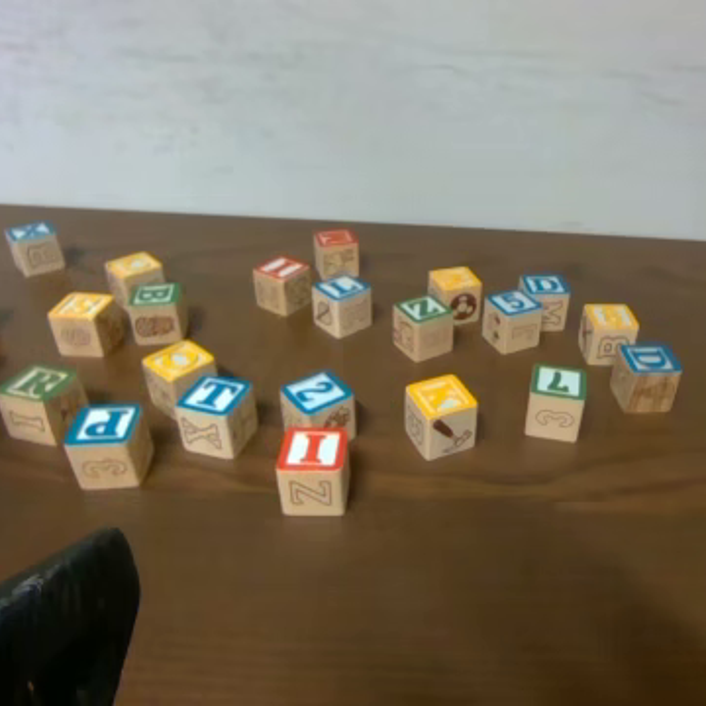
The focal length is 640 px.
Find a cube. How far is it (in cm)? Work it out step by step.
Pixel: (442, 408)
Edges: (432, 379), (450, 453)
Size in pixels = sqrt((450 - 432)**2 + (453 - 379)**2) = 76 px
Actual size ~ 4.1 cm
Distance from the camera = focal length * actual size / size in pixels = 640 * 4.1 / 76 = 34.5 cm
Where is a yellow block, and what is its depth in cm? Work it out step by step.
Pixel: (185, 355)
Edges: (151, 372), (201, 349)
Size in pixels = sqrt((201 - 151)**2 + (372 - 349)**2) = 55 px
Actual size ~ 2.9 cm
Distance from the camera = focal length * actual size / size in pixels = 640 * 2.9 / 55 = 33.7 cm
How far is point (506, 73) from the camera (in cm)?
53.2
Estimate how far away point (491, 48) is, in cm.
52.2
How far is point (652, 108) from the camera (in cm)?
54.3
